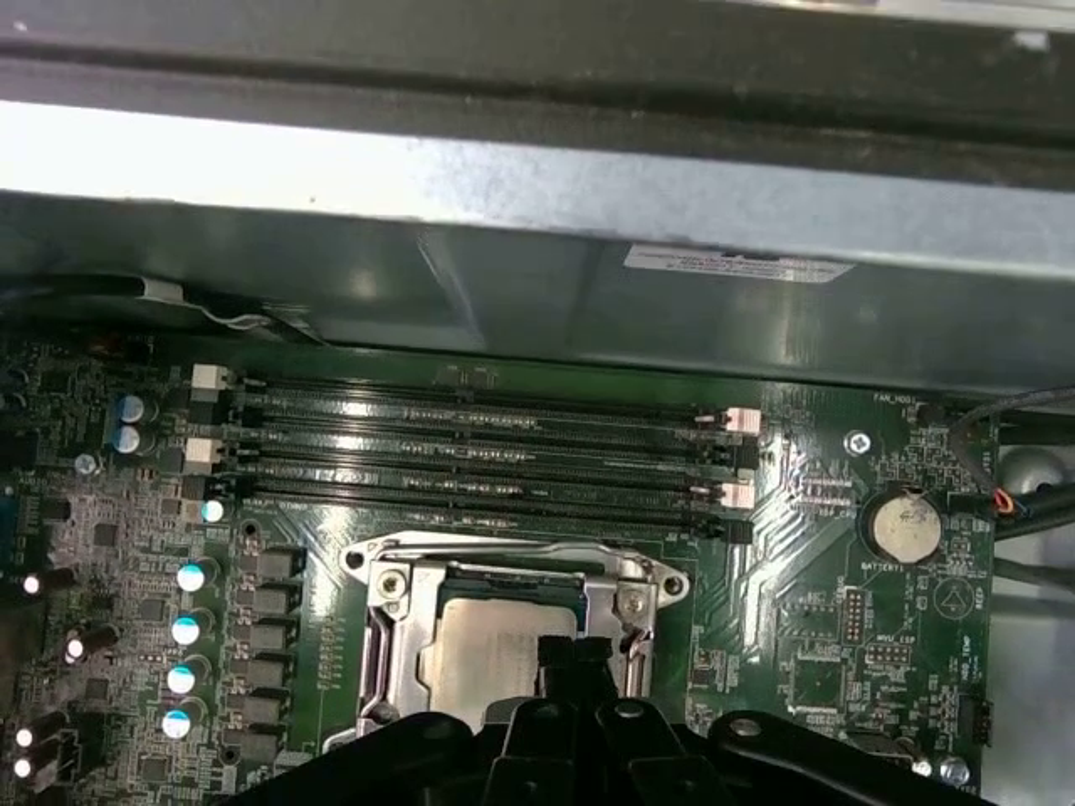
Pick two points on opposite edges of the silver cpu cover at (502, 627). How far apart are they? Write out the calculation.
True size ~ 8.3 cm
Edge pixels: (365, 635), (654, 619)
Size in pixels = sqrt((654 - 365)**2 + (635 - 619)**2) = 289 px
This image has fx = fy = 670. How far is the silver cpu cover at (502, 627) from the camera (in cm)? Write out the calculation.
Distance from the camera = focal length * true size / size in pixels = 670 * 8.3 / 289 = 19.2 cm
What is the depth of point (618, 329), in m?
0.145
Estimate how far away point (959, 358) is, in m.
0.149
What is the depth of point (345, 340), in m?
0.198
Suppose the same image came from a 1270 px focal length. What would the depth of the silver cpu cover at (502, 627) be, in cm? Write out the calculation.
Distance from the camera = focal length * true size / size in pixels = 1270 * 8.3 / 289 = 36.5 cm
